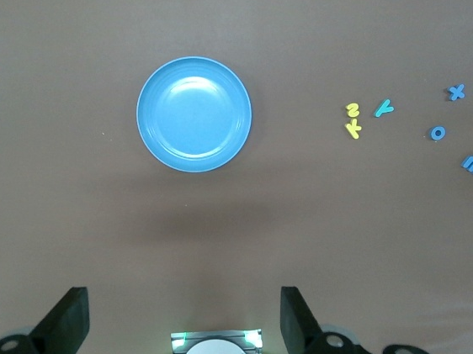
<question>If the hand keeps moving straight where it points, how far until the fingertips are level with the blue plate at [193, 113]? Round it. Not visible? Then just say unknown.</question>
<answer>43 centimetres</answer>
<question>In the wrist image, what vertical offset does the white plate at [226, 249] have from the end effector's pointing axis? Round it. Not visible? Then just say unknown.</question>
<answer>unknown</answer>
